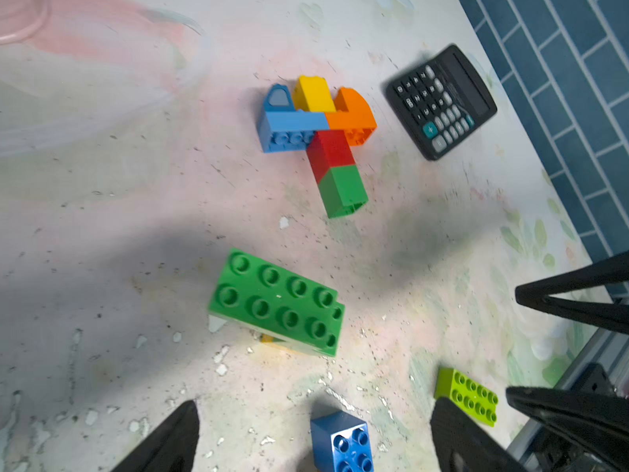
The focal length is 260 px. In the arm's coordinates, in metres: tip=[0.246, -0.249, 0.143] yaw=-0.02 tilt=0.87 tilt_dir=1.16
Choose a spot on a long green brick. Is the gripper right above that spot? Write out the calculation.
Long green brick: at (277, 301)
Spot straight below the gripper: (246, 372)
Offset right in the picture ≈ -0.005 m (as if seen from straight overhead; perspective puts the point's pixel right of the landing spot)
Offset up in the picture ≈ 0.039 m
Picture right, in the arm's axes = (cos(yaw), sin(yaw)) = (cos(-0.02), sin(-0.02)) = (1.000, -0.020)
Picture up, in the arm's axes = (-sin(yaw), cos(yaw)) = (0.020, 1.000)
Move = offset right · picture right + offset up · picture up = -0.005 · (1.000, -0.020) + 0.039 · (0.020, 1.000) = (-0.004, 0.039) m
Goal = tip + move = (0.246, -0.249) + (-0.004, 0.039) = (0.242, -0.210) m
Distance to move = √((-0.004)² + 0.039²) = 0.039 m
Lined up (within 0.02 m)? 0.039 ≥ 0.02, so no
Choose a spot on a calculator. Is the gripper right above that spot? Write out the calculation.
Calculator: at (441, 101)
Spot straight below the gripper: (246, 372)
Offset right in the picture ≈ 0.242 m
Offset up in the picture ≈ 0.322 m
Picture right, in the arm's axes = (cos(yaw), sin(yaw)) = (cos(-0.02), sin(-0.02)) = (1.000, -0.020)
Picture up, in the arm's axes = (-sin(yaw), cos(yaw)) = (0.020, 1.000)
Move = offset right · picture right + offset up · picture up = 0.242 · (1.000, -0.020) + 0.322 · (0.020, 1.000) = (0.248, 0.317) m
Goal = tip + move = (0.246, -0.249) + (0.248, 0.317) = (0.494, 0.068) m
Distance to move = √(0.248² + 0.317²) = 0.402 m
Lined up (within 0.02 m)? 0.402 ≥ 0.02, so no
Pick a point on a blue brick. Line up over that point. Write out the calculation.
Blue brick: at (342, 443)
Spot straight below the gripper: (246, 372)
Offset right in the picture ≈ 0.065 m
Offset up in the picture ≈ -0.044 m
Picture right, in the arm's axes = (cos(yaw), sin(yaw)) = (cos(-0.02), sin(-0.02)) = (1.000, -0.020)
Picture up, in the arm's axes = (-sin(yaw), cos(yaw)) = (0.020, 1.000)
Move = offset right · picture right + offset up · picture up = 0.065 · (1.000, -0.020) + (-0.044) · (0.020, 1.000) = (0.064, -0.045) m
Goal = tip + move = (0.246, -0.249) + (0.064, -0.045) = (0.310, -0.294) m
Distance to move = √(0.064² + (-0.045)²) = 0.078 m
Already lined up (within 0.02 m)? 0.078 ≥ 0.02, so no
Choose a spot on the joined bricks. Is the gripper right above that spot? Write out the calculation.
Joined bricks: at (331, 150)
Spot straight below the gripper: (246, 372)
Offset right in the picture ≈ 0.062 m
Offset up in the picture ≈ 0.189 m
Picture right, in the arm's axes = (cos(yaw), sin(yaw)) = (cos(-0.02), sin(-0.02)) = (1.000, -0.020)
Picture up, in the arm's axes = (-sin(yaw), cos(yaw)) = (0.020, 1.000)
Move = offset right · picture right + offset up · picture up = 0.062 · (1.000, -0.020) + 0.189 · (0.020, 1.000) = (0.066, 0.188) m
Goal = tip + move = (0.246, -0.249) + (0.066, 0.188) = (0.312, -0.061) m
Distance to move = √(0.066² + 0.188²) = 0.199 m
Lined up (within 0.02 m)? 0.199 ≥ 0.02, so no
